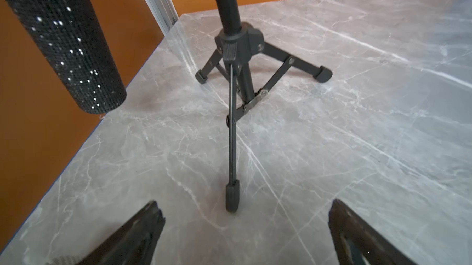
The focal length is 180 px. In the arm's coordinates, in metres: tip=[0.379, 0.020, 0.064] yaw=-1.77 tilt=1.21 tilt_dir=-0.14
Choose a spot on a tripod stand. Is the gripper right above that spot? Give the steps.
Tripod stand: at (246, 46)
Spot straight below the gripper: (257, 229)
Offset right in the picture ≈ 0.006 m, after correcting for the viewing angle (in raw pixels, the point is left of the landing spot)
Offset up in the picture ≈ 0.100 m
Picture right, in the arm's axes = (cos(yaw), sin(yaw)) = (cos(-1.77), sin(-1.77)) = (-0.198, -0.980)
Picture up, in the arm's axes = (-sin(yaw), cos(yaw)) = (0.980, -0.198)
Move = offset right · picture right + offset up · picture up = 0.006 · (-0.198, -0.980) + 0.100 · (0.980, -0.198) = (0.097, -0.026) m
Goal = tip + move = (0.379, 0.020) + (0.097, -0.026) = (0.476, -0.006) m
Length of the move = √(0.097² + (-0.026)²) = 0.100 m
Lined up (within 0.02 m)? 0.100 ≥ 0.02, so no
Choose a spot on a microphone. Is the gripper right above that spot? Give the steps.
Microphone: at (62, 38)
Spot straight below the gripper: (257, 229)
Offset right in the picture ≈ -0.107 m
Offset up in the picture ≈ 0.080 m
Picture right, in the arm's axes = (cos(yaw), sin(yaw)) = (cos(-1.77), sin(-1.77)) = (-0.198, -0.980)
Picture up, in the arm's axes = (-sin(yaw), cos(yaw)) = (0.980, -0.198)
Move = offset right · picture right + offset up · picture up = -0.107 · (-0.198, -0.980) + 0.080 · (0.980, -0.198) = (0.100, 0.089) m
Goal = tip + move = (0.379, 0.020) + (0.100, 0.089) = (0.479, 0.109) m
Length of the move = √(0.100² + 0.089²) = 0.134 m
Lined up (within 0.02 m)? 0.134 ≥ 0.02, so no
